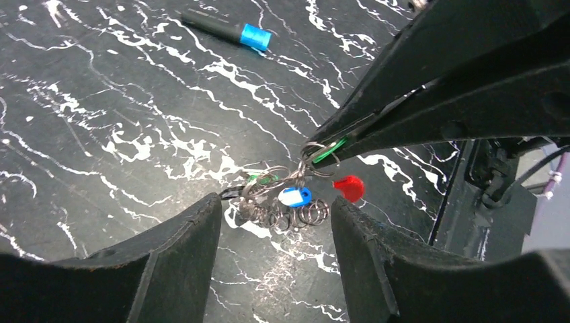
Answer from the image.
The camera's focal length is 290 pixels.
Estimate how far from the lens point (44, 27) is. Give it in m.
0.293 m
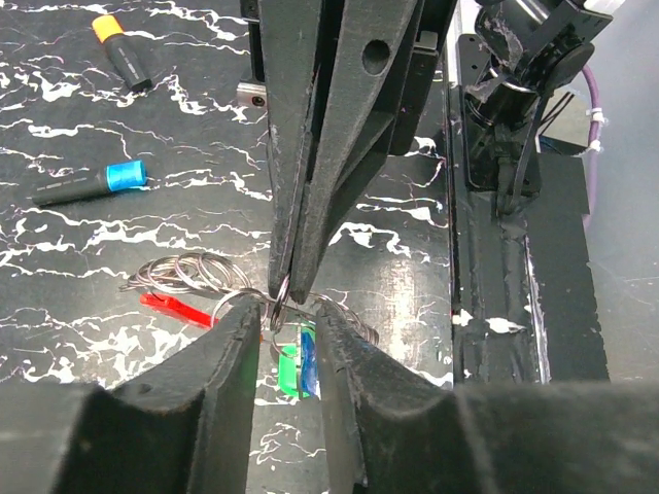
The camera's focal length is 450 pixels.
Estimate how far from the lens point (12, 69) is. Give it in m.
0.459 m
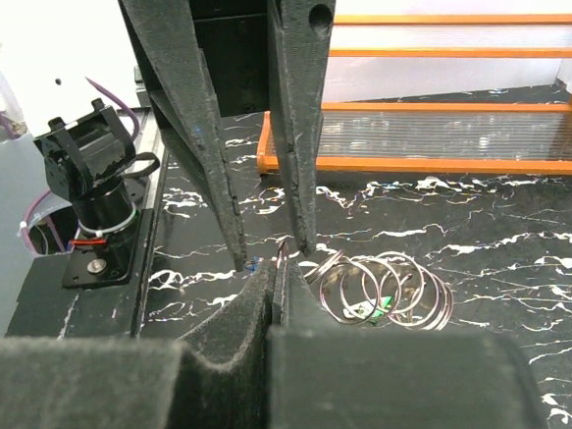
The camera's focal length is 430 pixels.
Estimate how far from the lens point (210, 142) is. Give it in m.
0.140 m
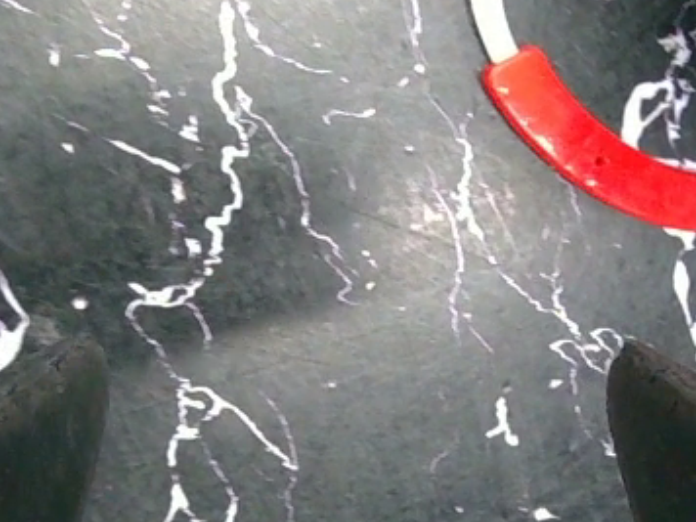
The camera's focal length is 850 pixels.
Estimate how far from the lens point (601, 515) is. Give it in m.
0.264 m
